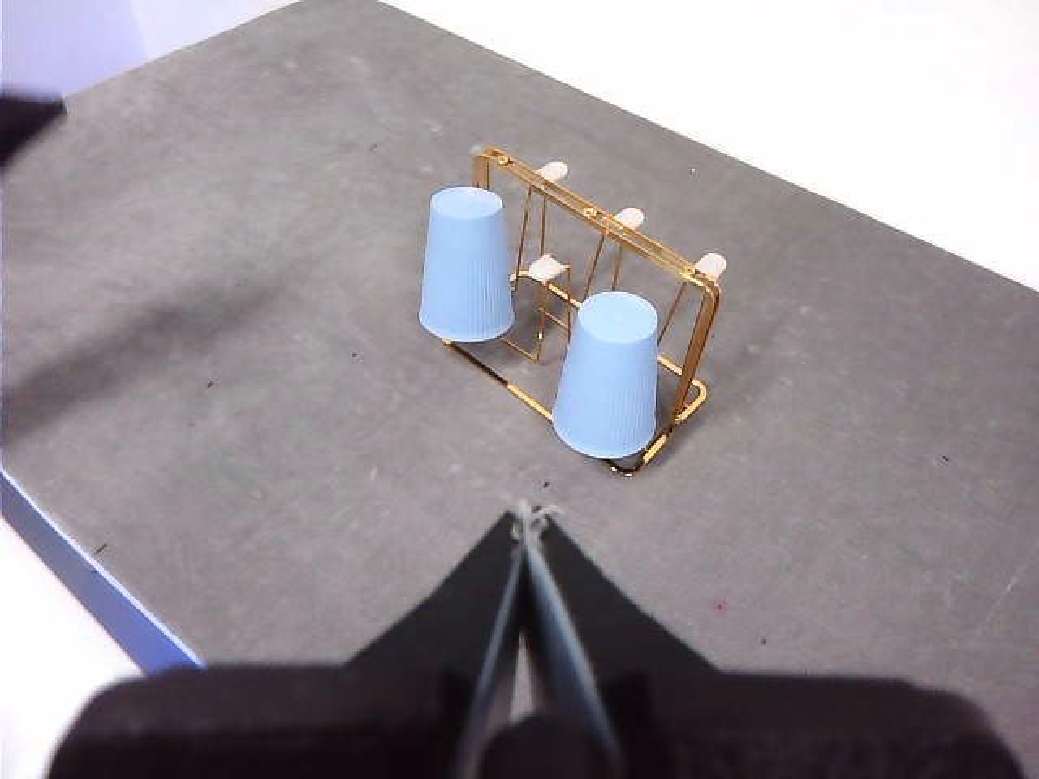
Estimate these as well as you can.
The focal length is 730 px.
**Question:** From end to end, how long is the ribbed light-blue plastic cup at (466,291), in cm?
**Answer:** approx. 11.9 centimetres

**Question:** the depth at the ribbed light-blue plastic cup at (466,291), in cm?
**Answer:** approx. 55.1 centimetres

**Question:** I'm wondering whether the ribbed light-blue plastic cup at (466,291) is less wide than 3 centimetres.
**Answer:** nope

